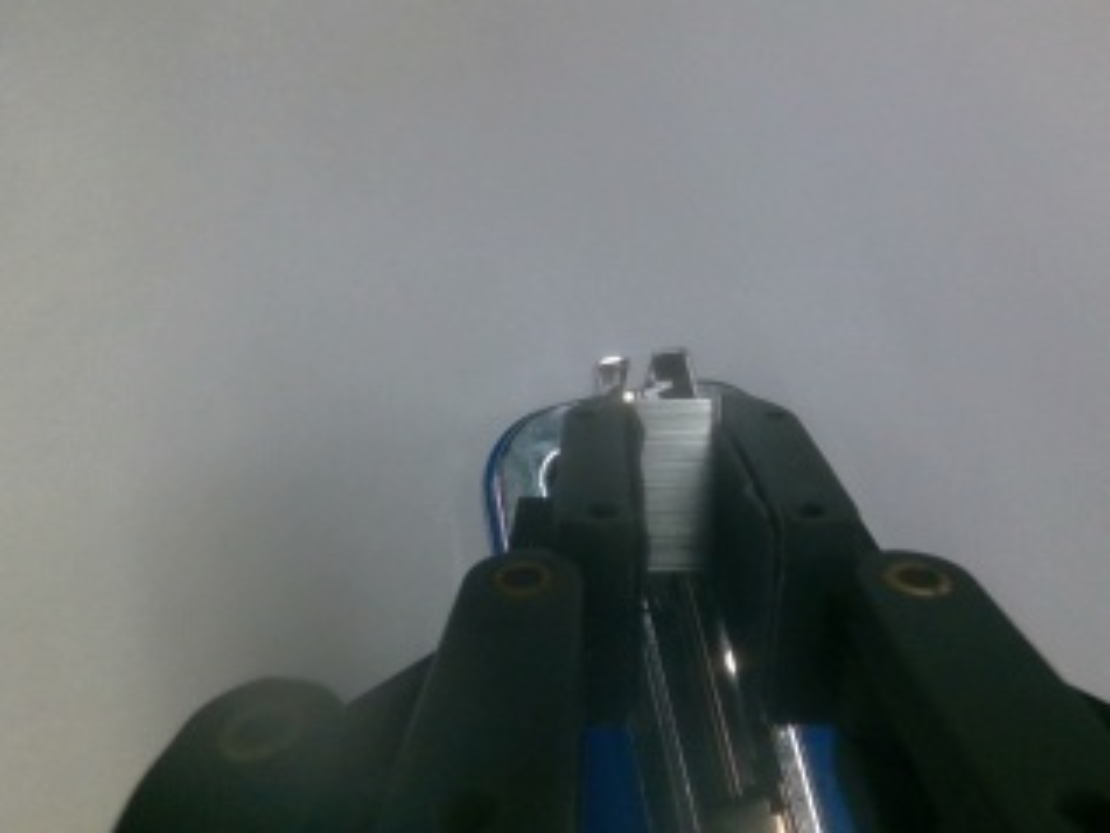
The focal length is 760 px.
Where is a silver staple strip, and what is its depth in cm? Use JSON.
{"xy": [674, 481], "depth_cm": 9.9}
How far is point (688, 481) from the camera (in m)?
0.099
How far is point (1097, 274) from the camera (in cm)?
17.1
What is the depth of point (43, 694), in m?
0.135
